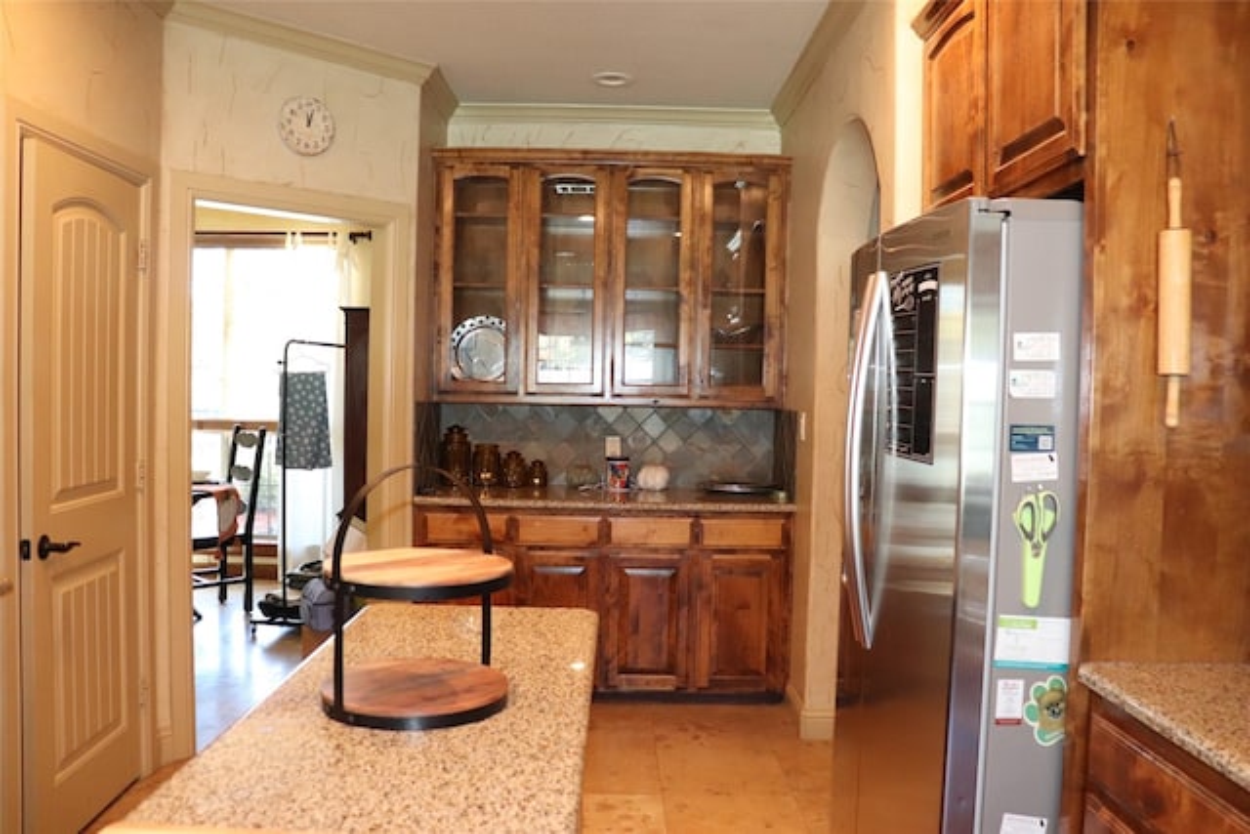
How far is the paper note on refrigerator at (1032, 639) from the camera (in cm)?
174.2
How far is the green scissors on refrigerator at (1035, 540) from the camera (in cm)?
173.3
